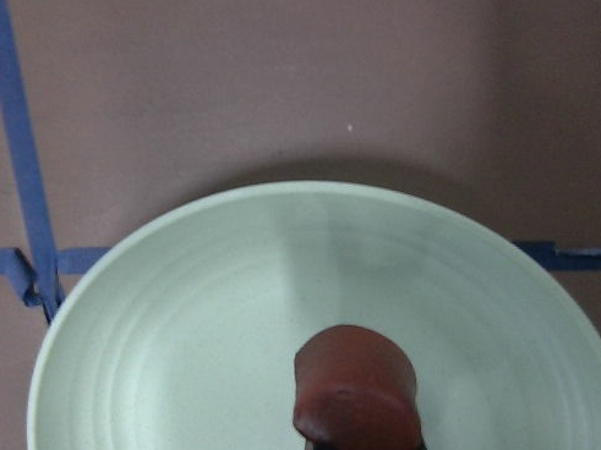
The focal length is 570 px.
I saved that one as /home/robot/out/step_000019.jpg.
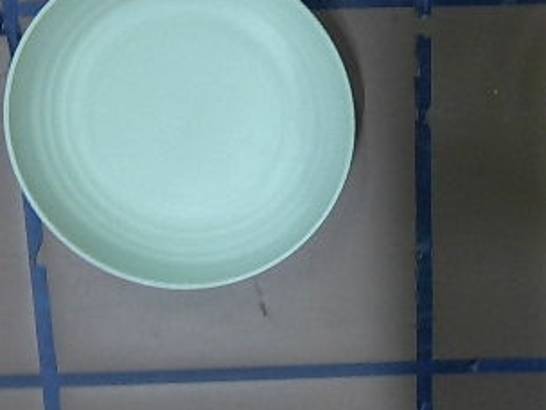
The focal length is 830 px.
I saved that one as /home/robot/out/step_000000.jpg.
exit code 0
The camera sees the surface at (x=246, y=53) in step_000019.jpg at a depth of 18.0 centimetres.
